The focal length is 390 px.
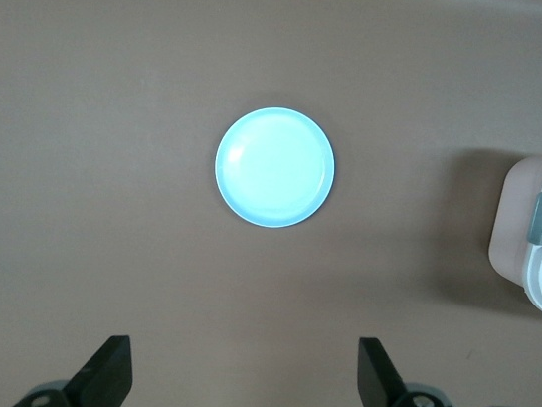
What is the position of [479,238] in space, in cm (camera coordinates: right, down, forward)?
(34.0, 5.7, 62.6)

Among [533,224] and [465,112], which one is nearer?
[533,224]

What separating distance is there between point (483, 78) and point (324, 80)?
0.824 feet

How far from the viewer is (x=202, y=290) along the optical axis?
0.638m

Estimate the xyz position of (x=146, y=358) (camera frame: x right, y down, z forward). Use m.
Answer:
(-0.212, 0.264, 0.646)

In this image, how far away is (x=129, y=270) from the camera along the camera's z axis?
2.092 ft

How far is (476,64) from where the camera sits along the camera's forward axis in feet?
2.001

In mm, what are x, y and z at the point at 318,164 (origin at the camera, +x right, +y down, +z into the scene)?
(75, -61, 614)

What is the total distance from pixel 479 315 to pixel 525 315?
0.248 feet

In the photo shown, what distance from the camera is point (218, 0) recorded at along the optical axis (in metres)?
0.610

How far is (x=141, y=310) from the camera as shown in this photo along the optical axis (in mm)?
641

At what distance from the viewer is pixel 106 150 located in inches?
24.66

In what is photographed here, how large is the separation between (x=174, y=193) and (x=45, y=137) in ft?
0.757

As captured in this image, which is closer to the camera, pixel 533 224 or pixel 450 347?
pixel 533 224

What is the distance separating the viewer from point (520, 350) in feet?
2.087

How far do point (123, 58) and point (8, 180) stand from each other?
279mm

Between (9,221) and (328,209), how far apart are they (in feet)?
1.743

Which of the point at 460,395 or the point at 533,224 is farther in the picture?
the point at 460,395

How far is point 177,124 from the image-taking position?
0.623 metres

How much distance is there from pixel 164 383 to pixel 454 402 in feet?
1.628

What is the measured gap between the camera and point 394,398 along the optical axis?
0.367 feet
